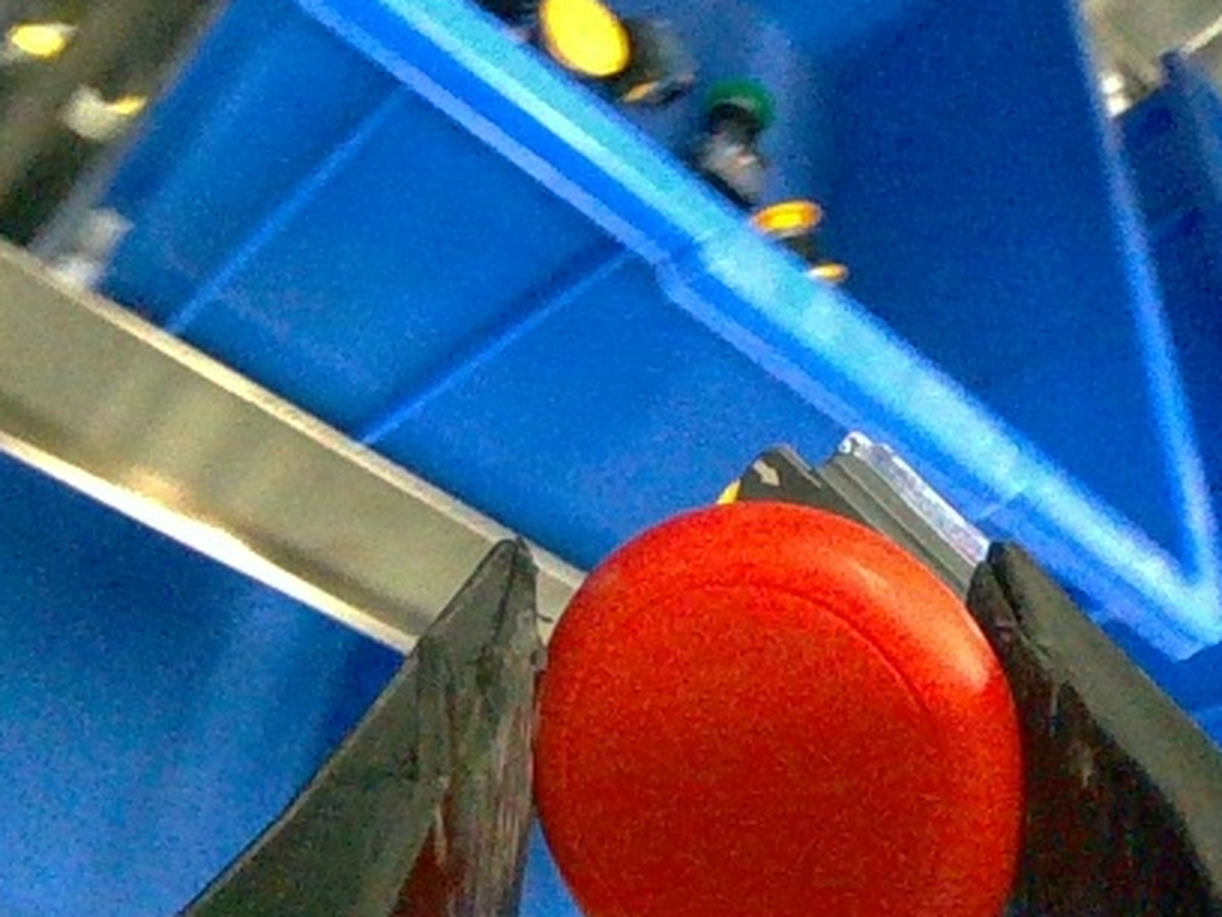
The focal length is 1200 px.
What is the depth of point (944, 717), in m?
0.079
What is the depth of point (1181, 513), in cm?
42.7
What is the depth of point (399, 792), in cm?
7.0
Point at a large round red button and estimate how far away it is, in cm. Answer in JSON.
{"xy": [780, 762], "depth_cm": 8.1}
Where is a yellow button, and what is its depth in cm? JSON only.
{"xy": [582, 40], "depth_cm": 55.5}
